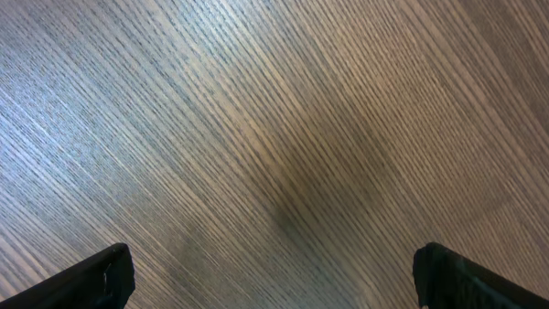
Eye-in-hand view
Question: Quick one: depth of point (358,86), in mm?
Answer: 144 mm.

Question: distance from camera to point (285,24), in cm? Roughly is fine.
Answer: 14 cm.

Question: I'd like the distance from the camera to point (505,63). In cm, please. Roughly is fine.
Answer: 14 cm.

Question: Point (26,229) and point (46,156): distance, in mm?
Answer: 41 mm.

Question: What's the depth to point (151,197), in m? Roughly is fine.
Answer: 0.15 m.

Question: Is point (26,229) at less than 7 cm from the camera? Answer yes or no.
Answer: No.

